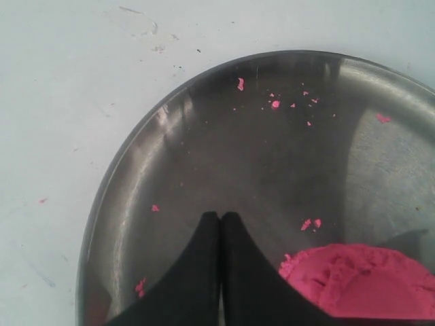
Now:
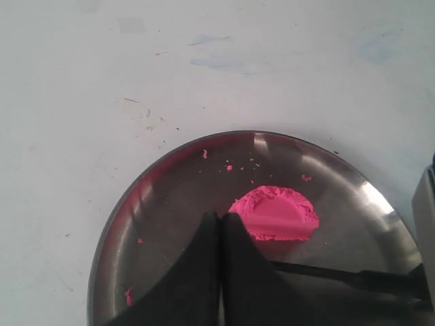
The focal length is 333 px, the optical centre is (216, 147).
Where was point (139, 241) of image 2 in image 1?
[154, 208]
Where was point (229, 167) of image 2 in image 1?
[275, 103]
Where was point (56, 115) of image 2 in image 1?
[22, 29]
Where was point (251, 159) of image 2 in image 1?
[305, 93]
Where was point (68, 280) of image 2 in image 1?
[46, 269]
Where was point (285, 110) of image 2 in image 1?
[344, 28]
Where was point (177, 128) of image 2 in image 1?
[198, 50]
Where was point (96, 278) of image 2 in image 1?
[89, 267]
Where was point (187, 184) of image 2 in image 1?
[218, 126]
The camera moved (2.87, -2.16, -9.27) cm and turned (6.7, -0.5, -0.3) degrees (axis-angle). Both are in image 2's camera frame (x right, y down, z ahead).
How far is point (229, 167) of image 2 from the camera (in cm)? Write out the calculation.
Same point in image 1: (275, 103)
Lens distortion: small
Without the rotation = (275, 103) rotated by (-6.7, 0.5, 0.3) degrees = (278, 142)
Parallax in x = 278 - 229 = 49 px
Pixels from centre = 278 - 216 = 62 px
Depth = (focal length * move right - pixels from centre * move ahead) / parallax = (333 * 2.87 - 62 * (-9.27)) / 49 = (955.71 - (-574.74)) / 49 = 1530.45 / 49 = 31.2 cm
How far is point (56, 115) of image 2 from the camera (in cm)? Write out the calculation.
Same point in image 1: (22, 29)
Lens distortion: small
Without the rotation = (22, 29) rotated by (-6.7, 0.5, 0.3) degrees = (33, 71)
Parallax in y = 71 - 115 = -44 px
Pixels from centre = 71 - 147 = -76 px
Depth = (focal length * move down - pixels from centre * move ahead) / parallax = (333 * (-2.16) - (-76) * (-9.27)) / (-44) = (-719.28 - 704.52) / (-44) = -1423.8 / (-44) = 32.4 cm
